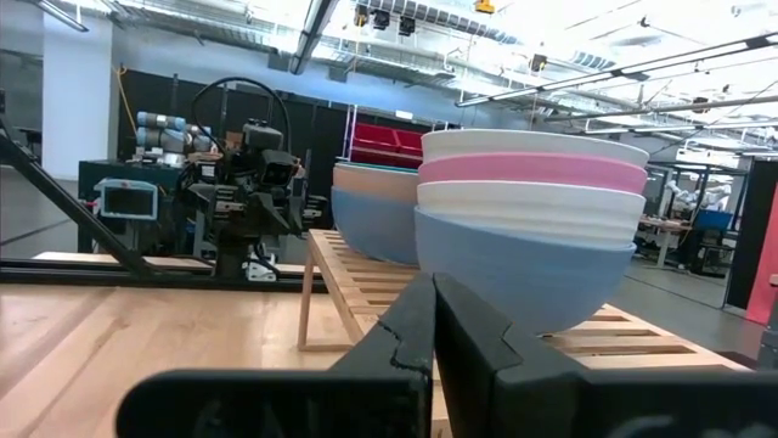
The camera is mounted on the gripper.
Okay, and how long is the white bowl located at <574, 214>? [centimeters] About 13.0 centimeters, I think.
